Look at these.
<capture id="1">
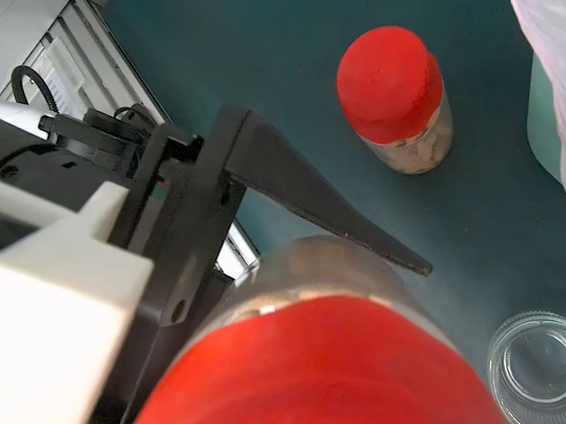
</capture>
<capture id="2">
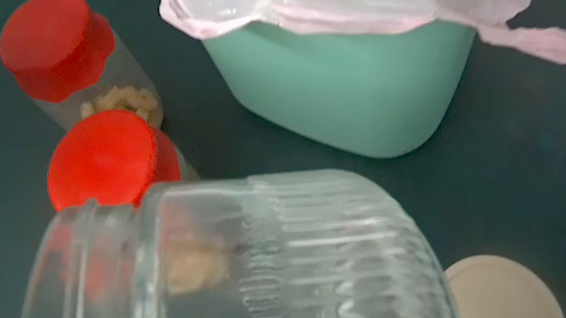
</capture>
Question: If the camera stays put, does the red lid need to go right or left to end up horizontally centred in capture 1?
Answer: left

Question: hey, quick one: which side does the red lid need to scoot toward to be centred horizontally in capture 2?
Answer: right

